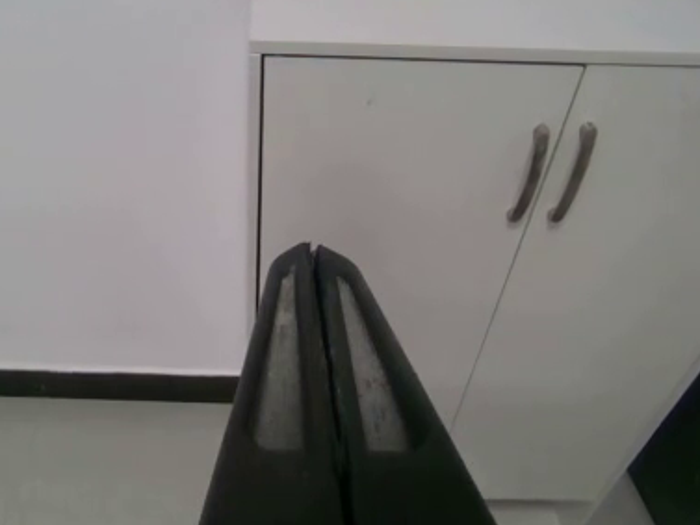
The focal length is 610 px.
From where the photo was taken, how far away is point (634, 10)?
1.866ft

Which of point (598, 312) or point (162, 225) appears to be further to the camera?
point (162, 225)

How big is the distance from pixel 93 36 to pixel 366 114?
1.294 feet

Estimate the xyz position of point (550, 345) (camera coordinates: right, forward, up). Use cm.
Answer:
(21.1, 68.3, -9.0)

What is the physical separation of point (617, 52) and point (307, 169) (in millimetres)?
242

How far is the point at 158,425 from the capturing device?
3.403 ft

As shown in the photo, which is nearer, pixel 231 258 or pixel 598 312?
pixel 598 312

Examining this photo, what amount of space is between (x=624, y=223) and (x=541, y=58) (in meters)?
0.190

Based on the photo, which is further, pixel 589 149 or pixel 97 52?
pixel 97 52

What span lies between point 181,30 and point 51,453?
723mm

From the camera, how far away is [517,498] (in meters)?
0.902

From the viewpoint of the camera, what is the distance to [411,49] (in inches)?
17.96

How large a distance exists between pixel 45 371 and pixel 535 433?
79.4 cm

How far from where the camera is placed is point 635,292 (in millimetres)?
643

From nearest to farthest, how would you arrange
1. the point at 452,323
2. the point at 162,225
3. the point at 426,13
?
the point at 426,13 < the point at 452,323 < the point at 162,225

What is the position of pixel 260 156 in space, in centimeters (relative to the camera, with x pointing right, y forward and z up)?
(-7.2, 48.6, 8.4)

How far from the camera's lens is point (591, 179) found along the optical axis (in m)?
0.552

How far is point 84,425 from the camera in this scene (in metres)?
1.012

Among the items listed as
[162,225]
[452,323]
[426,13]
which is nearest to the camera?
[426,13]

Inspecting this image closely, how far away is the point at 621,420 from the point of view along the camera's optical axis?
0.776 metres

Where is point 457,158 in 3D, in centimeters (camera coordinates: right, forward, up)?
(8.6, 52.1, 8.4)

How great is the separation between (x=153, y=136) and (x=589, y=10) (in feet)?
1.633

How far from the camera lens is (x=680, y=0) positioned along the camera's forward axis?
0.611 metres
